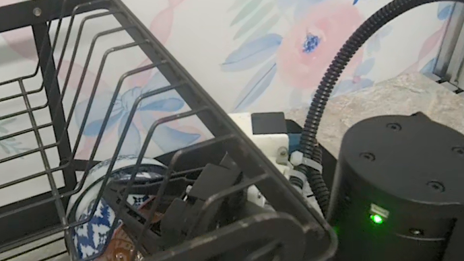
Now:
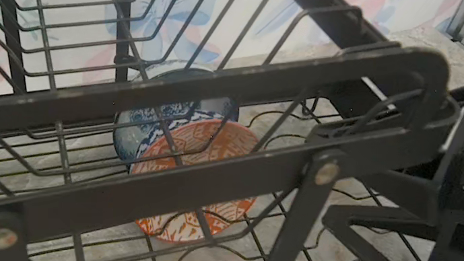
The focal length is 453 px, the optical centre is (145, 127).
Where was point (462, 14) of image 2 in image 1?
[445, 53]
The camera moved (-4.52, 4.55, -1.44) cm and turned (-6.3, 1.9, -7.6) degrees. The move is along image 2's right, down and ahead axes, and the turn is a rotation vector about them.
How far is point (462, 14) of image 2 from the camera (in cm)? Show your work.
In image 1: (445, 53)
Lens distortion: small, but non-square pixels can throw off triangulation
Depth ≈ 70.7 cm
